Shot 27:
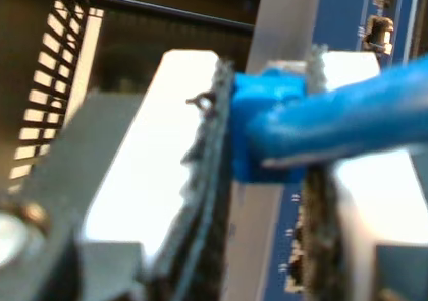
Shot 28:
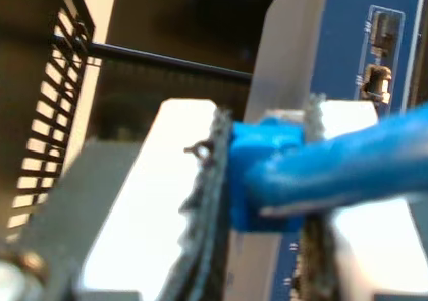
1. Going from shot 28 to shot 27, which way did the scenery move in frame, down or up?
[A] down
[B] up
B
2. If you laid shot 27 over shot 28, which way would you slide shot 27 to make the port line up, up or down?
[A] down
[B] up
A
